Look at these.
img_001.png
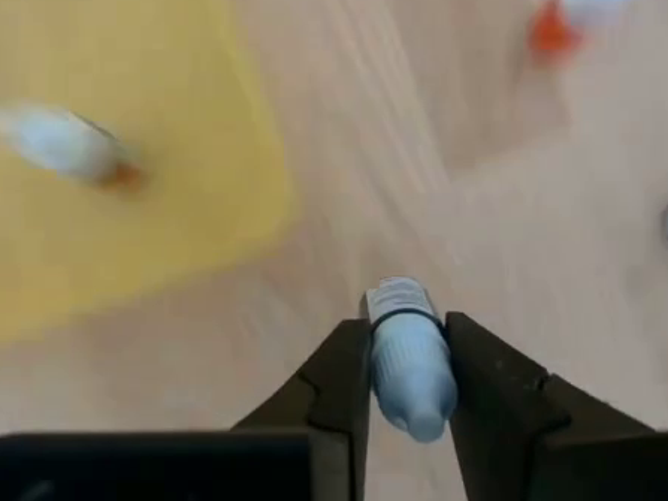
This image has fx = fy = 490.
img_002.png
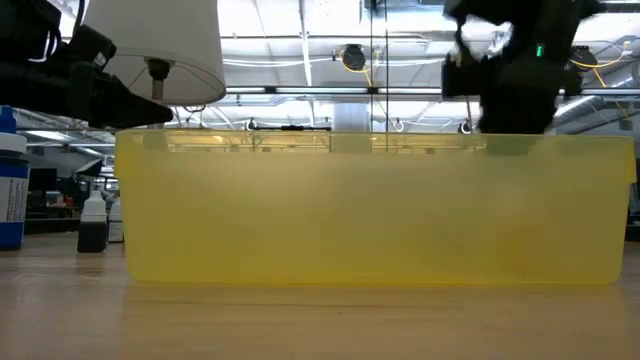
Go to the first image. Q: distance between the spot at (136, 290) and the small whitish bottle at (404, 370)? My estimate is 12.2 centimeters.
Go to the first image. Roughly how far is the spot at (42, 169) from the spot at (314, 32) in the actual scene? About 11.0 centimeters, straight-line.
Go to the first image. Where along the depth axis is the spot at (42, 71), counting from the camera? Roughly 17.9 centimeters.
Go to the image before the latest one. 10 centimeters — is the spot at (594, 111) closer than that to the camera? No
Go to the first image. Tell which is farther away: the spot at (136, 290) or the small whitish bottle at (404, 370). That's the spot at (136, 290).
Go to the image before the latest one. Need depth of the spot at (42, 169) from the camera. Roughly 17.8 centimeters.
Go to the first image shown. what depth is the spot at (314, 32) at Its depth is about 17.2 centimeters.
